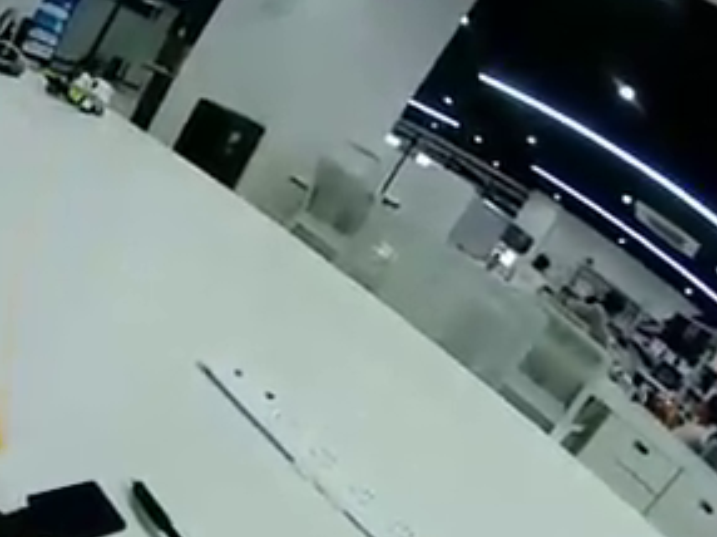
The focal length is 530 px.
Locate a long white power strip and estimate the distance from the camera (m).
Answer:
(339, 480), 0.389 m

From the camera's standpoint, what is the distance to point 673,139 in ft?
13.33

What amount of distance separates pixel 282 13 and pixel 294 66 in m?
0.41

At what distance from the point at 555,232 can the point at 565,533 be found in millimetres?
5124

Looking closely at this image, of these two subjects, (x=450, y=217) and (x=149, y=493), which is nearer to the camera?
(x=149, y=493)

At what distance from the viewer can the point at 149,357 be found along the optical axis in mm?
398

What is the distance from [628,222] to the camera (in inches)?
196.19

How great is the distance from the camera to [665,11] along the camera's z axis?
275.1 centimetres

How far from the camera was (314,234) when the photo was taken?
2.75 meters

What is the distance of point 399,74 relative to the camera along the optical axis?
338.4 cm

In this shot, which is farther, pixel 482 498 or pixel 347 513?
pixel 482 498

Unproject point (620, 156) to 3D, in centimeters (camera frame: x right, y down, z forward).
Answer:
(254.9, -117.8, 466.5)

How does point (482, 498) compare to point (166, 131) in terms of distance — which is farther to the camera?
point (166, 131)

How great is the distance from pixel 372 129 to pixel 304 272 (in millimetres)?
2679

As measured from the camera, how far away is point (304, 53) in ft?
9.48

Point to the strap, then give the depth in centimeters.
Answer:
(66, 518), 21.2 centimeters

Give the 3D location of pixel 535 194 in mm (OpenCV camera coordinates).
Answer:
(1826, -810, 5257)

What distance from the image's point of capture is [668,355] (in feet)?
14.94

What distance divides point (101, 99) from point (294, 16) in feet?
6.45
